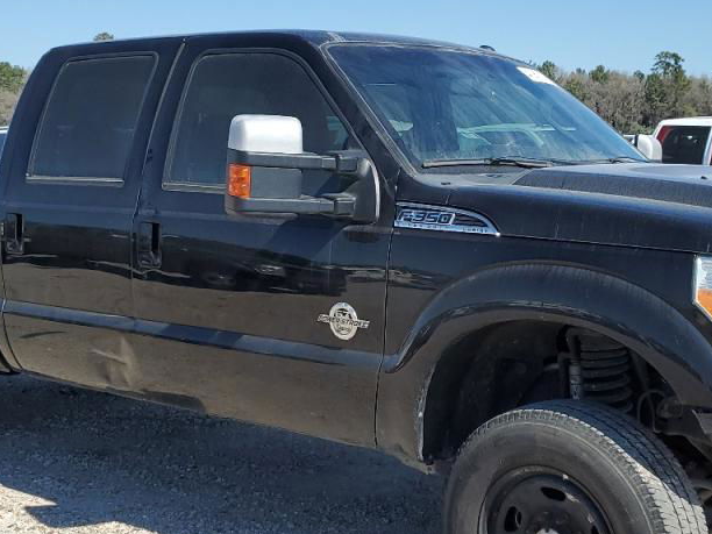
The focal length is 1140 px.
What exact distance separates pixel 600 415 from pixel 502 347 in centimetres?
55

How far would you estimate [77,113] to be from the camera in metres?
5.13

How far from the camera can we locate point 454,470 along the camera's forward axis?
3.71 m

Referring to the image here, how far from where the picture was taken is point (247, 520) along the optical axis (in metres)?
5.05

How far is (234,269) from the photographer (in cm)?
430

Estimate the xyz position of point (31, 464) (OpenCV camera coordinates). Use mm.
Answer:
(-1670, 1024, 5949)

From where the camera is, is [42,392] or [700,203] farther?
[42,392]

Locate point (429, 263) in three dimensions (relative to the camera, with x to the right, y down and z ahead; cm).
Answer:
(24, -1, 374)

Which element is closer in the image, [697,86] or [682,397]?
[682,397]

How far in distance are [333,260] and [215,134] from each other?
2.88 ft

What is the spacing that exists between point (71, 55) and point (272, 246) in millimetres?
1699

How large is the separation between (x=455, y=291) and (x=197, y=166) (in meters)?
1.39

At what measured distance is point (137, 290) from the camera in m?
4.66

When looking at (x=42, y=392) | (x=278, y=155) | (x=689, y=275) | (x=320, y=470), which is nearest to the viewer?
(x=689, y=275)

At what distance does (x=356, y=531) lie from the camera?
4.92m

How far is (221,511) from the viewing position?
17.0ft

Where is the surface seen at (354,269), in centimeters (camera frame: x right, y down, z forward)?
(0, 1, 395)

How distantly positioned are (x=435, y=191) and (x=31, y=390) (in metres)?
4.67

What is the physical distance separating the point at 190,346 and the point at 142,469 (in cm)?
157

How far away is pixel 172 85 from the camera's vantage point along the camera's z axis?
4.73 metres

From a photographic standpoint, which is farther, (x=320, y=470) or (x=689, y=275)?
(x=320, y=470)

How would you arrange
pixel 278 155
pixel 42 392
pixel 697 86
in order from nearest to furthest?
pixel 278 155 < pixel 42 392 < pixel 697 86

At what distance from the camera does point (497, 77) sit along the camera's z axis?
4.82 metres
